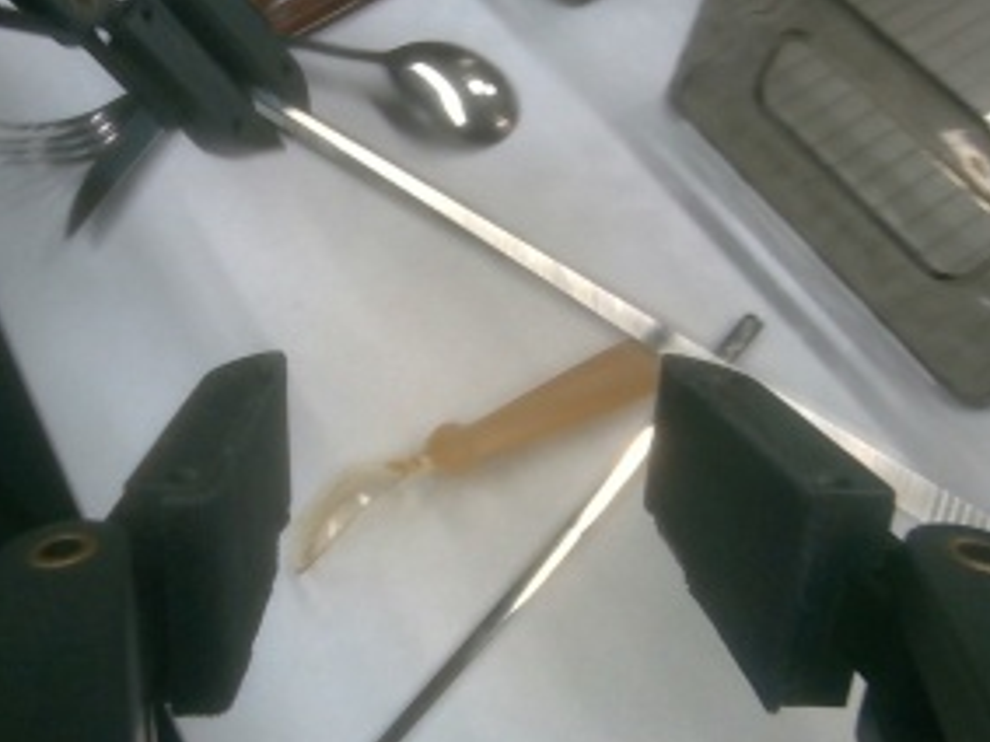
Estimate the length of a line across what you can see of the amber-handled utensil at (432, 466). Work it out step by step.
Actual span: about 11.9 cm
Edges: (299, 534), (656, 355)
Span in pixels = sqrt((656 - 299)^2 + (534 - 355)^2) = 399 px
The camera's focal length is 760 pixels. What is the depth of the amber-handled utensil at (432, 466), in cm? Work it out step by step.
Depth = focal length * actual span / span in pixels = 760 * 11.9 / 399 = 22.7 cm
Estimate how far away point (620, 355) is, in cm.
23.1
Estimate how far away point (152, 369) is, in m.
0.245
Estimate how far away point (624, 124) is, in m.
0.276
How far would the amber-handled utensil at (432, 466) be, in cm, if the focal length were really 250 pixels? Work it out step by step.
Depth = focal length * actual span / span in pixels = 250 * 11.9 / 399 = 7.5 cm
